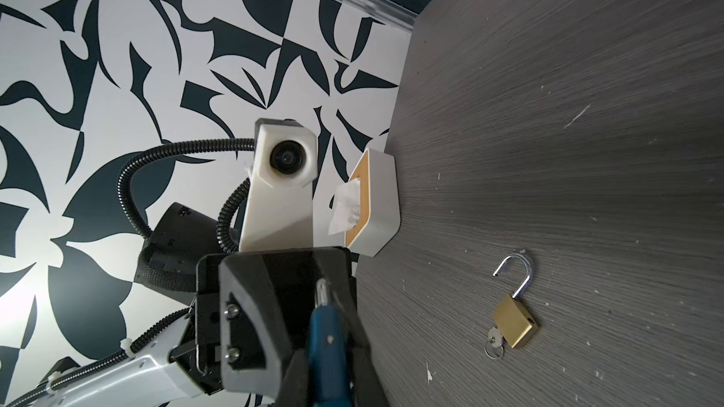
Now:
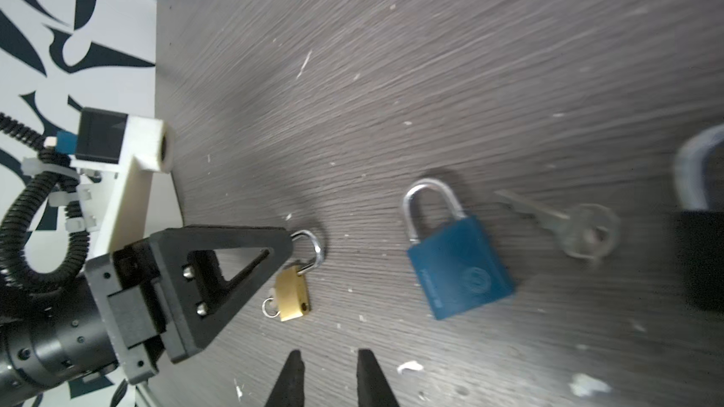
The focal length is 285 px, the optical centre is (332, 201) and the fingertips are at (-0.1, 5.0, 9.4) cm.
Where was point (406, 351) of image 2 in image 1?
out of view
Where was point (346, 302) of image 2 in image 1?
[580, 353]
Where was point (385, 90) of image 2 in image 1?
[696, 163]
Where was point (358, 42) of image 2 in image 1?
[665, 107]
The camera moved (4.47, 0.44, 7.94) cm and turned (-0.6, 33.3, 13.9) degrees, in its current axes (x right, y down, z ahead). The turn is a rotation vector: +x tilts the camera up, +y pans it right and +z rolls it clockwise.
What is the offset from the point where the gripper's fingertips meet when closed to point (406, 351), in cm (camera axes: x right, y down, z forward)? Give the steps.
Same point in image 1: out of view, so can't triangulate
Depth ≈ 15.8 cm
Right of the camera ≈ 4.2 cm
Down from the camera ≈ 7.8 cm
Offset = (right, down, depth) - fingertips = (4.2, 7.8, 15.8) - (-0.1, 5.0, 9.4) = (4.3, 2.8, 6.4) cm
Between the fingers? no
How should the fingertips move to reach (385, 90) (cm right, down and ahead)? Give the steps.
Same point in image 1: (696, 163)
Lens distortion: small, but non-square pixels can throw off triangulation
Depth ≈ 17.6 cm
Right of the camera ≈ 3.3 cm
Down from the camera ≈ -6.5 cm
Offset = (right, down, depth) - fingertips = (3.3, -6.5, 17.6) - (-0.1, 5.0, 9.4) = (3.4, -11.5, 8.2) cm
Between the fingers? no
